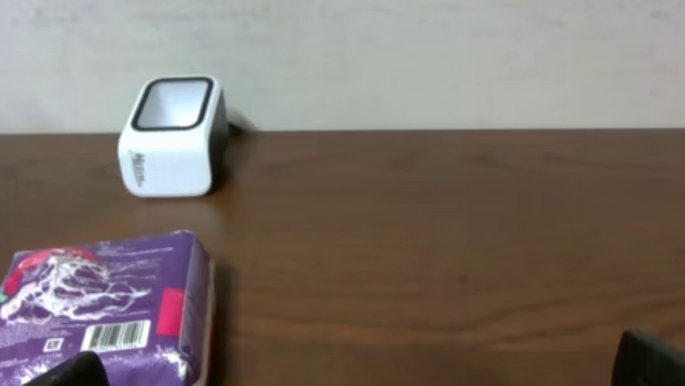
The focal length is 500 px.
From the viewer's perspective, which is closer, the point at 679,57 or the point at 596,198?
the point at 596,198

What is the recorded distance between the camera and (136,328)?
0.862ft

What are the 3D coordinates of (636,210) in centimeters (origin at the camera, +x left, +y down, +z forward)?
(-26.2, 1.6, 44.0)

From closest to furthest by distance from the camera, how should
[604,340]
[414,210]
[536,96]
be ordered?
[604,340] → [414,210] → [536,96]

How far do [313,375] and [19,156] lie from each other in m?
0.504

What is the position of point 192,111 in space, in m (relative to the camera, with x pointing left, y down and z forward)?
(0.149, -0.080, 0.501)

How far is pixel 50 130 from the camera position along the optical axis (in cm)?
66.5

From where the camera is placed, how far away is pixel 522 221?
434mm

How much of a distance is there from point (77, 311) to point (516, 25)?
497 millimetres

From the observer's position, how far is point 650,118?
1.918ft

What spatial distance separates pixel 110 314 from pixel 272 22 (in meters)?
0.397

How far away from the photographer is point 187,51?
0.594 m

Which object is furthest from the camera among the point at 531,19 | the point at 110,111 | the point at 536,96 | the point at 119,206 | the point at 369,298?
the point at 110,111

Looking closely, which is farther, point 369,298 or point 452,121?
point 452,121

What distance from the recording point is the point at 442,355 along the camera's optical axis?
30.9 cm

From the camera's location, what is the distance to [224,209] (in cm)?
47.6

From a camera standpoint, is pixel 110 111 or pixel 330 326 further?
pixel 110 111

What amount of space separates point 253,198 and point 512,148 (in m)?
0.292

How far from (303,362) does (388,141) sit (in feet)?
1.103

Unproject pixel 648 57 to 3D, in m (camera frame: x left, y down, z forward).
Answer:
(-0.340, -0.150, 0.550)

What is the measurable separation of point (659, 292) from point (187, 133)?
41.2 cm

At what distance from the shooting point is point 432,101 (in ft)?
1.960

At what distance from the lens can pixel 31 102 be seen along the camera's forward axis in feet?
2.120
